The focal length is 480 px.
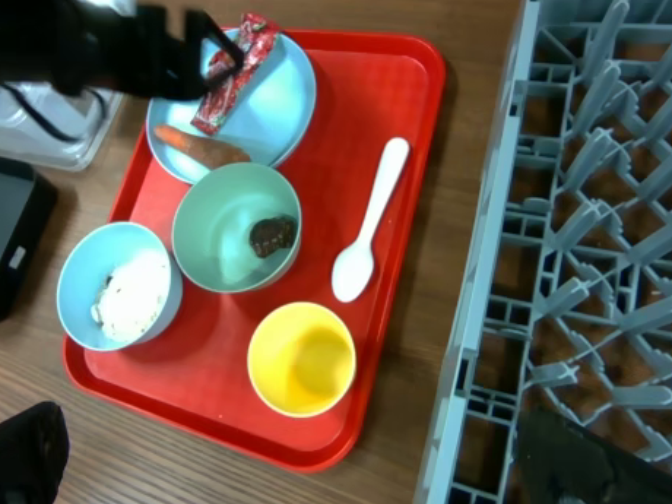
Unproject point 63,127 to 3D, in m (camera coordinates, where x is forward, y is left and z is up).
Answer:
(0.473, 0.287, 0.131)

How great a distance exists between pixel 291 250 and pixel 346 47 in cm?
22.9

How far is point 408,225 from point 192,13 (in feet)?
0.775

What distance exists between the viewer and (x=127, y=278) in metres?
0.444

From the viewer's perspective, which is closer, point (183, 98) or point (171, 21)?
point (183, 98)

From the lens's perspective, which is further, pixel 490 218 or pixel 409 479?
pixel 409 479

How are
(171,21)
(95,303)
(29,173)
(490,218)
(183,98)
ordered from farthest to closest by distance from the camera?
(171,21)
(29,173)
(95,303)
(183,98)
(490,218)

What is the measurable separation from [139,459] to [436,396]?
0.871ft

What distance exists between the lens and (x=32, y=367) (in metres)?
0.454

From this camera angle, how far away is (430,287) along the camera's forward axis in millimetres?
408

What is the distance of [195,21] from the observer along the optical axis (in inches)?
12.97

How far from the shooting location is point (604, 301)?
367mm

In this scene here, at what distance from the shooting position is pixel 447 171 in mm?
436

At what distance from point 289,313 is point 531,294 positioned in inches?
7.54

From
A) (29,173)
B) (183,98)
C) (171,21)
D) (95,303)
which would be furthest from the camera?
(171,21)

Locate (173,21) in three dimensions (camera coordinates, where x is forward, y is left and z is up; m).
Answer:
(0.554, 0.197, 0.279)

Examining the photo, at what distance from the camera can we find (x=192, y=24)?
33.0 cm

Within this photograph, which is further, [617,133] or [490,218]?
[617,133]

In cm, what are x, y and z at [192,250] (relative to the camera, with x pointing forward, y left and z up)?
(42.3, 13.2, 0.1)

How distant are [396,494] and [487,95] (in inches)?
13.93

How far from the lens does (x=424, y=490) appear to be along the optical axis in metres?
0.313

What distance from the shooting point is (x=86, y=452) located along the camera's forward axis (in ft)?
1.371

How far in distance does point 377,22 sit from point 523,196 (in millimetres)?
239
